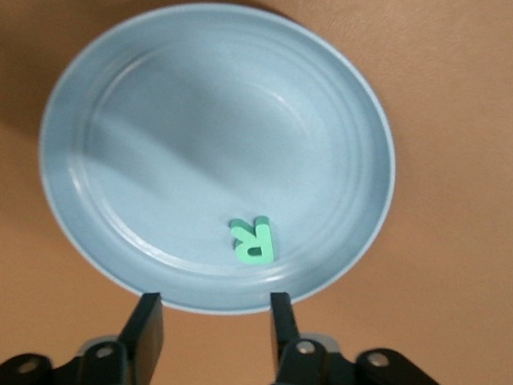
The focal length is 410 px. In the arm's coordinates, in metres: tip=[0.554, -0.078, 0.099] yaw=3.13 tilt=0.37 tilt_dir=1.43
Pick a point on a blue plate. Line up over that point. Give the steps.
Blue plate: pixel (217, 159)
Spot straight below the gripper: (229, 191)
Offset right in the picture ≈ -0.006 m
Offset up in the picture ≈ 0.022 m
Picture right, in the arm's axes = (cos(yaw), sin(yaw)) = (cos(3.13), sin(3.13)) = (-1.000, 0.012)
Picture up, in the arm's axes = (-sin(yaw), cos(yaw)) = (-0.012, -1.000)
Move = offset right × picture right + offset up × picture up = -0.006 × (-1.000, 0.012) + 0.022 × (-0.012, -1.000) = (0.006, -0.022) m
Target = tip + move = (0.554, -0.078) + (0.006, -0.022) = (0.560, -0.100) m
Length of the move = √(0.006² + (-0.022)²) = 0.023 m
Lined up already (within 0.02 m)? 0.023 ≥ 0.02, so no
